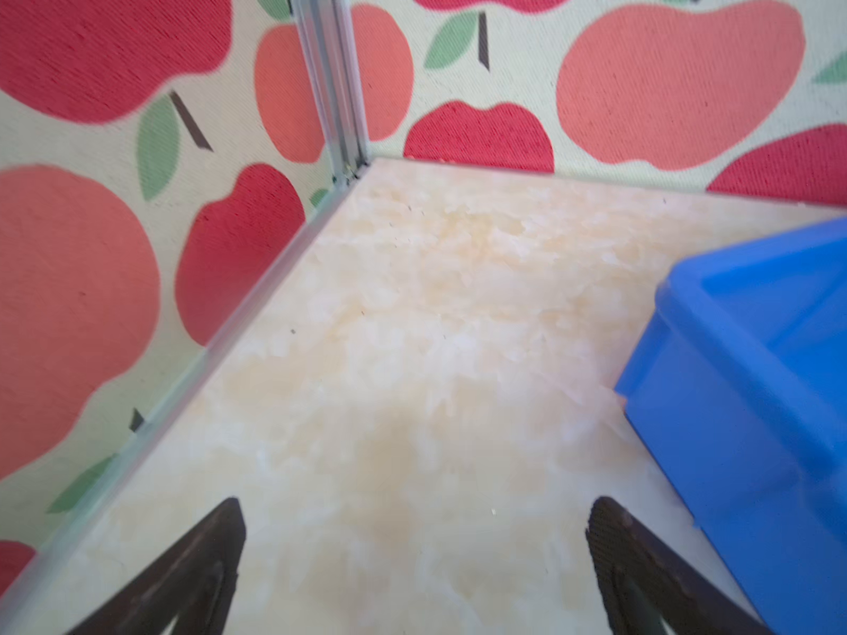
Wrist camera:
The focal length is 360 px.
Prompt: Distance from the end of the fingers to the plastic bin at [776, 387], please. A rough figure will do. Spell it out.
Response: Twelve centimetres

